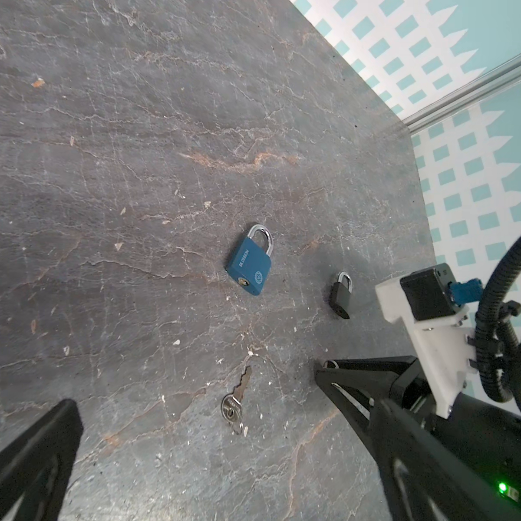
### By how much, and which way, is the black padlock at (341, 291) off to the side of the gripper? A rough figure will do. Write numbers in words.
right by fourteen centimetres

### my fingertips and the blue padlock at (248, 268): how far apart? A rough figure will do. Write numbers in words.
sixteen centimetres

### What is the remaining forward travel for the fingers to reach the black padlock at (341, 291)? A rough figure will do. Write numbers in words.
twenty-two centimetres

